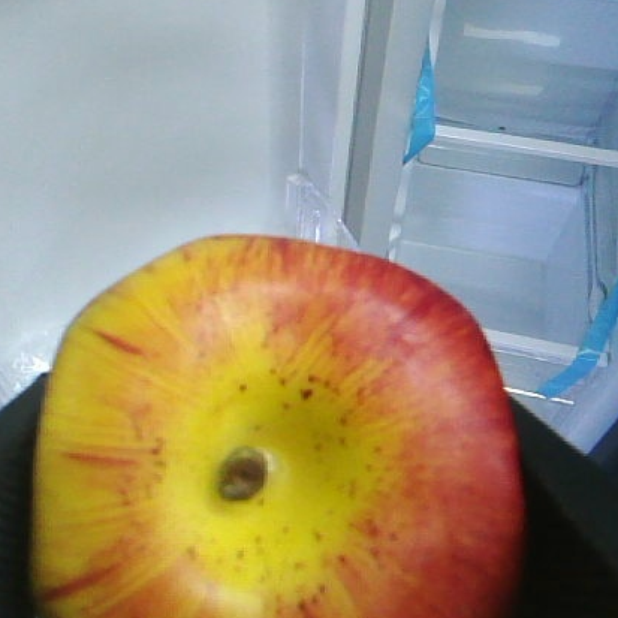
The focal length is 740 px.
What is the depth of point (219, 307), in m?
0.092
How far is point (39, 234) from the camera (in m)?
0.476
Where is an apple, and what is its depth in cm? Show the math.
Position in the image: (277, 445)
Endpoints: (39, 431), (514, 431)
Span in pixels = 514 - 39 = 475 px
Physical span ≈ 5.8 cm
Distance = focal length · physical span / span in pixels = 740 · 5.8 / 475 = 9.0 cm
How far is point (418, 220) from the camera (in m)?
1.323
